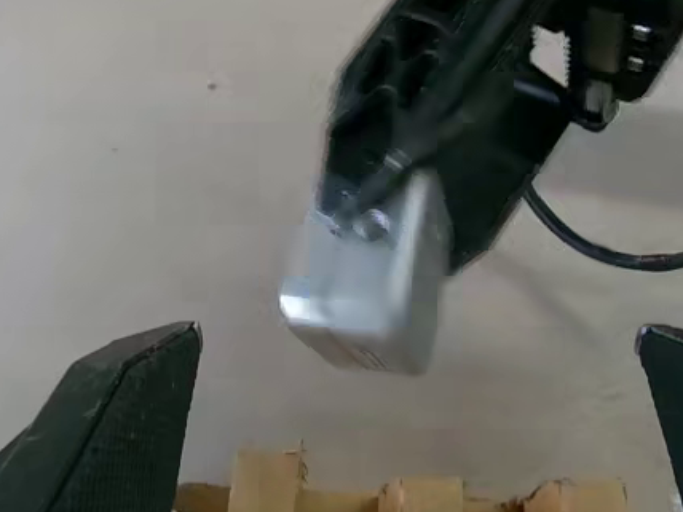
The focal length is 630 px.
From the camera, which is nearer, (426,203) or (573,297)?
(426,203)

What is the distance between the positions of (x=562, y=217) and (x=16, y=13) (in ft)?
0.902

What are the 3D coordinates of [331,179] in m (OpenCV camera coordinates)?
(-0.002, -0.012, 0.100)

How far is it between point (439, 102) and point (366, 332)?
3.7 cm

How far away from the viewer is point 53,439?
65mm

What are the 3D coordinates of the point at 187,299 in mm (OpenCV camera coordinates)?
(-54, 16, 223)

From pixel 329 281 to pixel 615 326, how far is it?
17.3cm

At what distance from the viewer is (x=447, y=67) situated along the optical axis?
0.098 m

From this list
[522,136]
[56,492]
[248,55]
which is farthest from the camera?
[248,55]

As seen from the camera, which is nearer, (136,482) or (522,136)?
(136,482)

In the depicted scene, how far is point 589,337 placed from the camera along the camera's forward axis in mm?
230

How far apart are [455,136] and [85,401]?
66 millimetres

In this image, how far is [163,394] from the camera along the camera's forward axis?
84 millimetres

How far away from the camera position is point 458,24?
3.93 inches

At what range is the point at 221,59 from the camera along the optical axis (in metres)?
0.305

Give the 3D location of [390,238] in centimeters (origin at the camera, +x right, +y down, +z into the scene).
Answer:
(0.8, -0.3, 9.9)

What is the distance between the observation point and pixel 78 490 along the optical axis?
0.061m

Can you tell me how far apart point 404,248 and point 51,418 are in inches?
2.15

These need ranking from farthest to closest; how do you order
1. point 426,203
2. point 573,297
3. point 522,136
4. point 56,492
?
point 573,297 → point 522,136 → point 426,203 → point 56,492

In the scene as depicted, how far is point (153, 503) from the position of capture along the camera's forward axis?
0.079 m

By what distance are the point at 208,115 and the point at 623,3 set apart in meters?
0.200

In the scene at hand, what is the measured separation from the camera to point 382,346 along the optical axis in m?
0.097
